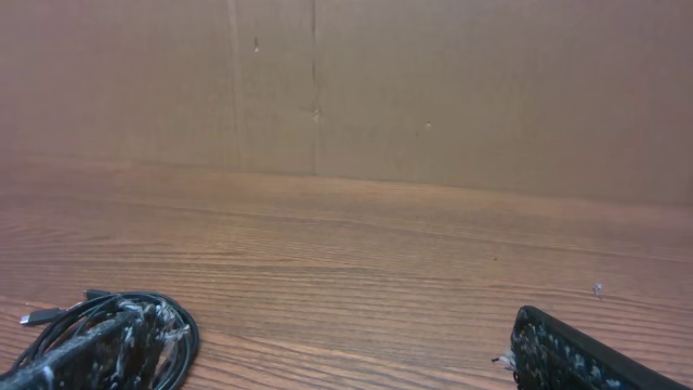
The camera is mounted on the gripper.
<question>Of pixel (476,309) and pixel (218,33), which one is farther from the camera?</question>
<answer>pixel (218,33)</answer>
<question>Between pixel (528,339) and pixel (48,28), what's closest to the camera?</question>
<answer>pixel (528,339)</answer>
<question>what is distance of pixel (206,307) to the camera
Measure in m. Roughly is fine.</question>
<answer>around 0.35 m</answer>
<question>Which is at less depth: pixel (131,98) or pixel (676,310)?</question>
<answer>pixel (676,310)</answer>
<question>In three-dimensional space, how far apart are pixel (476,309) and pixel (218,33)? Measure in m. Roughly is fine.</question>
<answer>around 0.57 m</answer>
